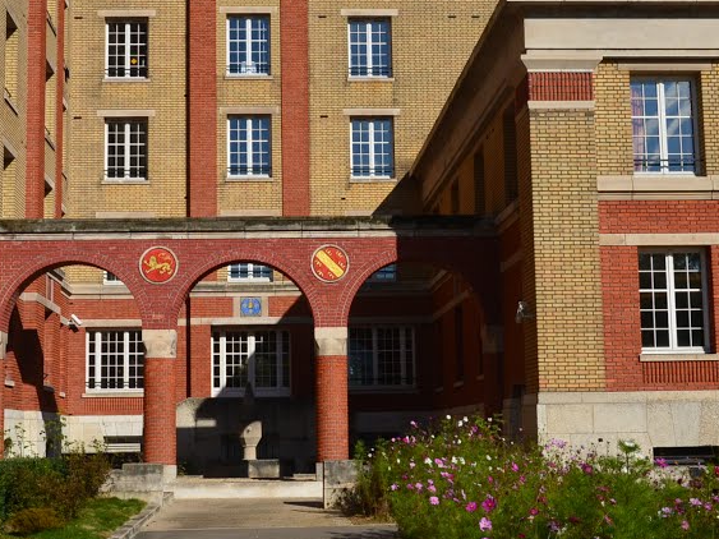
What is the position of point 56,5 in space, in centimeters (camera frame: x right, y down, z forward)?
(-903, -786, 3302)

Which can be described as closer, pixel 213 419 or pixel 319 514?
pixel 319 514

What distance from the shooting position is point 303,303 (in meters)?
34.6

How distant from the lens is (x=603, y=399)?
20.8 meters

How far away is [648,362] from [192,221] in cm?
1056

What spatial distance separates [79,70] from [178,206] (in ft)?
17.8

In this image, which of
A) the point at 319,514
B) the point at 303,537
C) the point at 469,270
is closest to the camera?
the point at 303,537

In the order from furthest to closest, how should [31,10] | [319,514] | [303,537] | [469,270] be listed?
1. [31,10]
2. [469,270]
3. [319,514]
4. [303,537]

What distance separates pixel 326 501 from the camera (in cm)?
2169

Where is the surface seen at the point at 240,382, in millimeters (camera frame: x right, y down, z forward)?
(-3674, 3492, 34383)

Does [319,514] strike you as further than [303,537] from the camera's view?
Yes

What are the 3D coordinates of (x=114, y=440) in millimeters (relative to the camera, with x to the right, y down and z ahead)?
(-7513, 5223, 33921)

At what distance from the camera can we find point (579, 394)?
20.8 metres

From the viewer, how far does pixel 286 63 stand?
3594 centimetres

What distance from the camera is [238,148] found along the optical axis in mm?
35947

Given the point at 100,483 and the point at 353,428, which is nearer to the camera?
the point at 100,483

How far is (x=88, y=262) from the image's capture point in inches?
1009

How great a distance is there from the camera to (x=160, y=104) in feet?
118

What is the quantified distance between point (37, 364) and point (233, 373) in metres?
7.15

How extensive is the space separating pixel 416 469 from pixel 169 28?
80.8 feet

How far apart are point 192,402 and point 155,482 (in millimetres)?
8997

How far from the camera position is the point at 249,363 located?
113 ft

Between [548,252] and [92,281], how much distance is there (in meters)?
17.9
